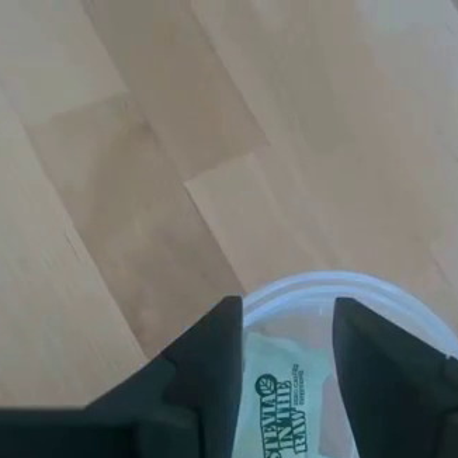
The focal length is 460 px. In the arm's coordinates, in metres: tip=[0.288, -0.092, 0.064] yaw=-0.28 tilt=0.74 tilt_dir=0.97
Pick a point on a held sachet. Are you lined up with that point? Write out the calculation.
Held sachet: at (281, 409)
Spot straight below the gripper: (219, 361)
Gap right in the picture ≈ 0.026 m
Gap up in the picture ≈ -0.017 m
Picture right, in the arm's axes = (cos(yaw), sin(yaw)) = (cos(-0.28), sin(-0.28)) = (0.961, -0.276)
Picture up, in the arm's axes = (-sin(yaw), cos(yaw)) = (0.276, 0.961)
Move = gap right × picture right + gap up × picture up = 0.026 × (0.961, -0.276) + (-0.017) × (0.276, 0.961) = (0.020, -0.024) m
Target = tip + move = (0.288, -0.092) + (0.020, -0.024) = (0.308, -0.116) m
Distance to move = √(0.020² + (-0.024)²) = 0.031 m
Lined up (within 0.02 m)? 0.031 ≥ 0.02, so no
